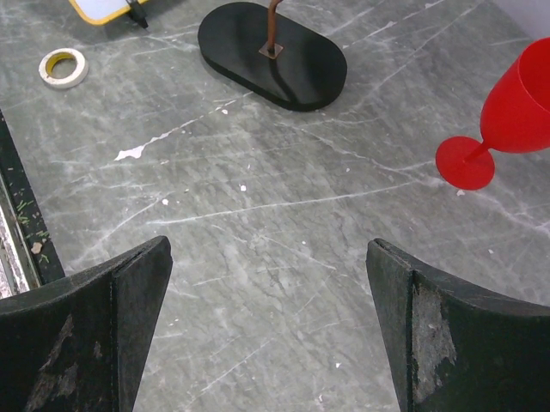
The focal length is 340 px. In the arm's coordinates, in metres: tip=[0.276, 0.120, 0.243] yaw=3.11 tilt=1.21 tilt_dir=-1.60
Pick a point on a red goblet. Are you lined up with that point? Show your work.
Red goblet: pixel (514, 122)
Where the gripper would land, going straight down: (276, 288)
Error right in the picture ~ 0.204 m
Error up in the picture ~ 0.131 m
Picture right, in the arm's axes = (cos(yaw), sin(yaw)) = (cos(3.11), sin(3.11)) = (-1.000, 0.032)
Picture up, in the arm's axes = (-sin(yaw), cos(yaw)) = (-0.032, -1.000)
Move = error right * picture right + error up * picture up = 0.204 * (-1.000, 0.032) + 0.131 * (-0.032, -1.000) = (-0.208, -0.124) m
Goal = tip + move = (0.276, 0.120) + (-0.208, -0.124) = (0.068, -0.004) m
Distance to move = sqrt((-0.208)**2 + (-0.124)**2) = 0.242 m
Lined up (within 0.02 m)? 0.242 >= 0.02, so no
